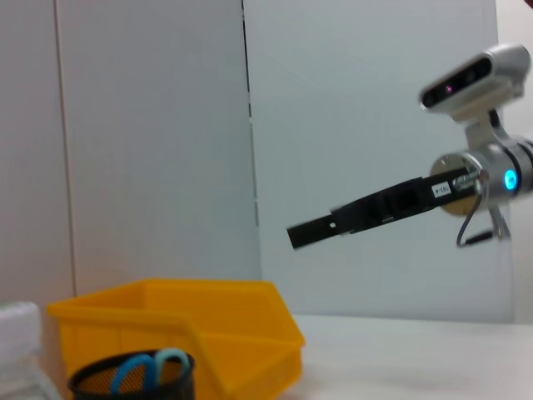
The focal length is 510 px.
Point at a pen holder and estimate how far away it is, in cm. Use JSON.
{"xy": [92, 383], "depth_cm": 35.5}
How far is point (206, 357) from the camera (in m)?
0.41
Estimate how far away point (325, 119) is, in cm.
84.6
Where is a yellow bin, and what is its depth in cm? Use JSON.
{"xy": [241, 335], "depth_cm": 54.4}
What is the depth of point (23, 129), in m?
0.51
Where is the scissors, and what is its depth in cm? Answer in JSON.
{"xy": [152, 364], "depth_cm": 31.5}
